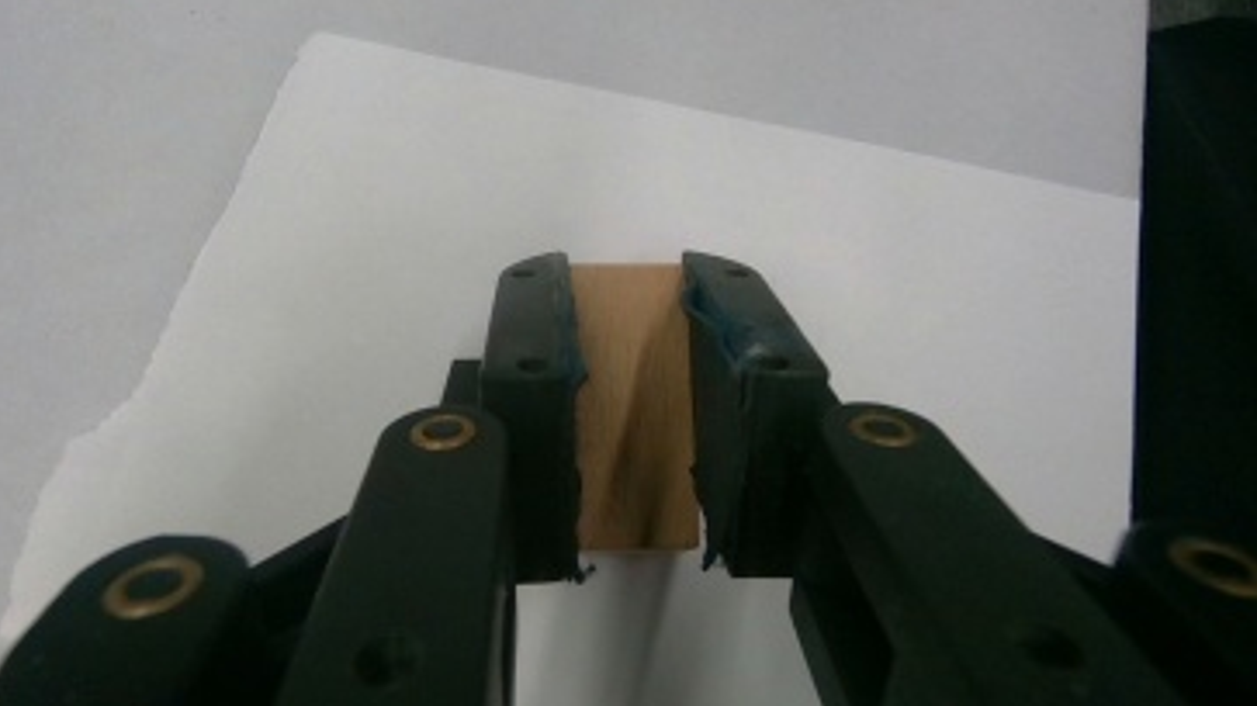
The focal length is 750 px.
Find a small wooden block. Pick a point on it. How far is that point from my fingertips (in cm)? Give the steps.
Where the fingertips would meet: at (618, 338), depth: about 10.8 cm
Small wooden block: at (631, 403), depth: about 10.0 cm
Ahead = object depth - fingertip depth = 10.0 - 10.8 = -0.8 cm
Right of the fingertips: about 0.1 cm
Down from the fingertips: about 0.9 cm
Straight-line distance = sqrt(ahead^2 + right^2 + down^2) = sqrt((-0.8)^2 + 0.1^2 + 0.9^2) = 1.2 cm
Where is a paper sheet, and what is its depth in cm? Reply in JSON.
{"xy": [434, 171], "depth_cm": 12.3}
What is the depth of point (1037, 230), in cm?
12.3
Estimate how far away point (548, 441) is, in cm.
8.1
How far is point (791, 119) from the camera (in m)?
0.127
